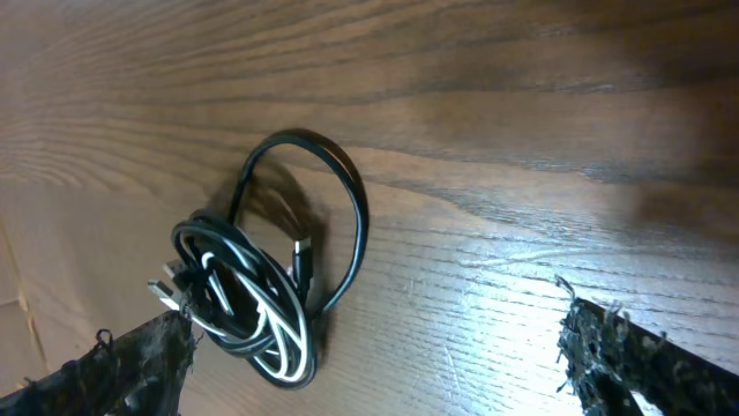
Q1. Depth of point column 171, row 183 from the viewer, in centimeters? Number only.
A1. 27.2

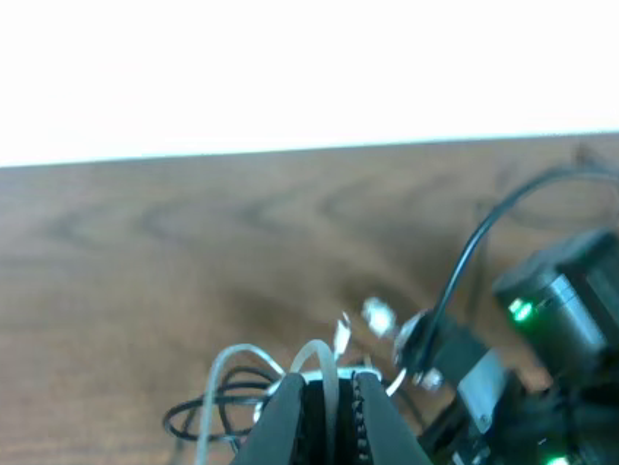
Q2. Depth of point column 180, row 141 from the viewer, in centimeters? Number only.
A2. 57.4

